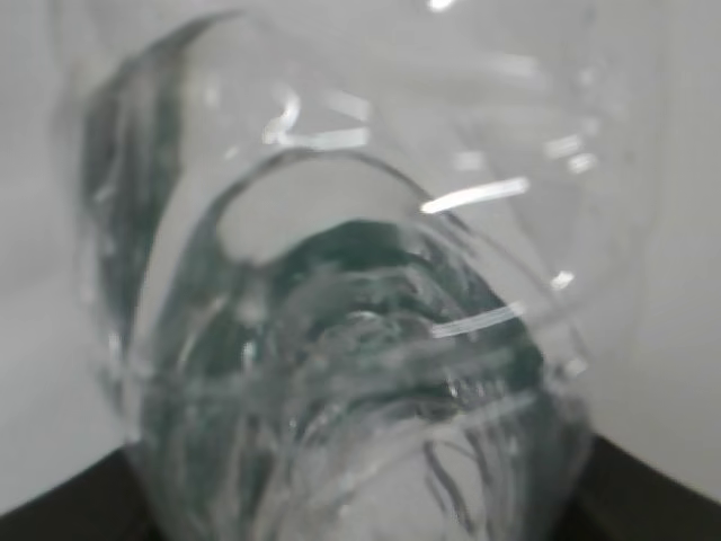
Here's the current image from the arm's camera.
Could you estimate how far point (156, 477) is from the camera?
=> 7 centimetres
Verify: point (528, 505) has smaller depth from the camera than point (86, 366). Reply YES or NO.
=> YES
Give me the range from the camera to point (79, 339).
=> 26 centimetres
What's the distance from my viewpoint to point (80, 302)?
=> 27 centimetres
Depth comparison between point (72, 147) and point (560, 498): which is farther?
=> Point (72, 147)
